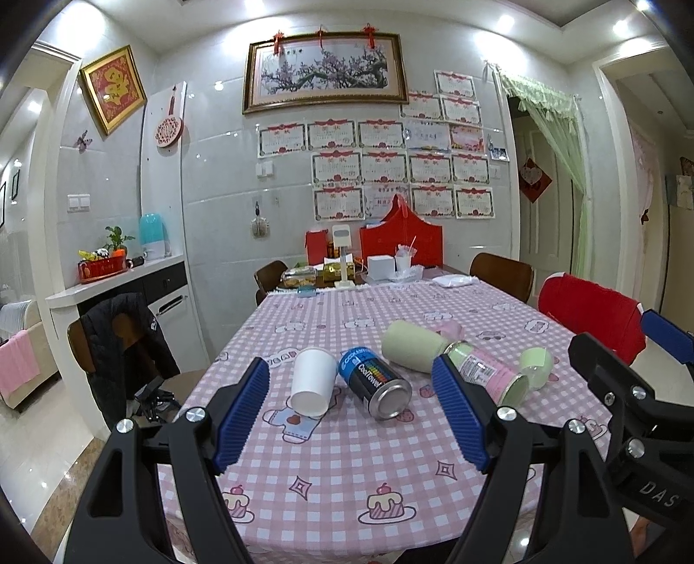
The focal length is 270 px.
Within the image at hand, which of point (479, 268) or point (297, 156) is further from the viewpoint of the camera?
point (297, 156)

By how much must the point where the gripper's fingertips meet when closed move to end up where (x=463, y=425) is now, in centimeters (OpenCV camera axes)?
(4.0, 1.2, -5.3)

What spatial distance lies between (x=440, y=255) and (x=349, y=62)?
127.3cm

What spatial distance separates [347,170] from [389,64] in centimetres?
77.5

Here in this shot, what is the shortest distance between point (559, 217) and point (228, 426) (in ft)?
8.495

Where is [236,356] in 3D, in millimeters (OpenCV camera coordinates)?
(-235, 139, 516)

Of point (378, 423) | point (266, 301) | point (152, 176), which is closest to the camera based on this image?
point (378, 423)

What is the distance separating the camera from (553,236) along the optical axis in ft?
6.001

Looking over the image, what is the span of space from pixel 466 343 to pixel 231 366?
43.0 centimetres

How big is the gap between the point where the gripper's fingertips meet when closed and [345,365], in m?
0.265

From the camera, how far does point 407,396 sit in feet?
1.060

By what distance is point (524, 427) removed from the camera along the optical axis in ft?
0.204

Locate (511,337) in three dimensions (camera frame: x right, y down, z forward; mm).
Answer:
(361, 106, 511)

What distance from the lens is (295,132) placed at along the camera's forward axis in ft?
4.245

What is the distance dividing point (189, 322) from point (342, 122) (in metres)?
1.485

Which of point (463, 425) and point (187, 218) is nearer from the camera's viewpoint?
point (463, 425)

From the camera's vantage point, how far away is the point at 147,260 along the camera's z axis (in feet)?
3.996

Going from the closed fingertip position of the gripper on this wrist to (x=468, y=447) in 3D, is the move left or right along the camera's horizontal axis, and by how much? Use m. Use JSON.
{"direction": "right", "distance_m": 0.039}

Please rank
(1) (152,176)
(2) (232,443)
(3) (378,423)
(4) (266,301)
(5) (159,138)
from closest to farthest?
(2) (232,443)
(3) (378,423)
(4) (266,301)
(5) (159,138)
(1) (152,176)

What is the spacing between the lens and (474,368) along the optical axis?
329 mm

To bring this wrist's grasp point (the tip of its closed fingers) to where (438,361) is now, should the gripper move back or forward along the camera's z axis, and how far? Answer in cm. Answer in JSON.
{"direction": "back", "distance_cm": 2.1}

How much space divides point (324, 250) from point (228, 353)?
865 mm

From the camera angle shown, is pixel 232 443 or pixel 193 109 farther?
pixel 193 109

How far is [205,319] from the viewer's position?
154.1 cm

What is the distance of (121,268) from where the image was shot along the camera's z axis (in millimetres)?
920

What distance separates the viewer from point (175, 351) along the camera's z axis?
1.241m

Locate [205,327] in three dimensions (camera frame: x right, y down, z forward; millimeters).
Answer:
(-928, 242, 1553)
